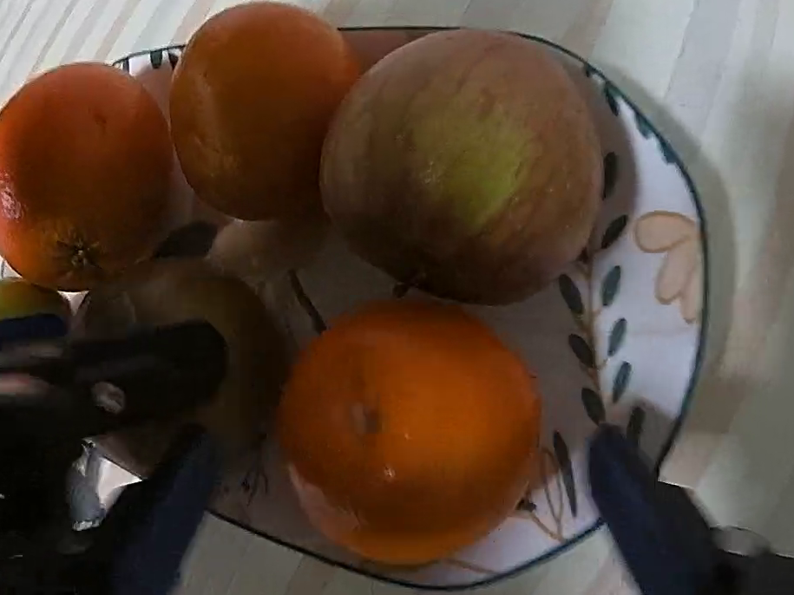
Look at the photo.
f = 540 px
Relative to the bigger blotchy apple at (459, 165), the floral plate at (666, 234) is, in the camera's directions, 2 inches to the right, 0 inches down and 1 inch forward.
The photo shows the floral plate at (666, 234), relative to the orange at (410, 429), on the right.
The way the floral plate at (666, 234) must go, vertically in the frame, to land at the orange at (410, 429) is down.
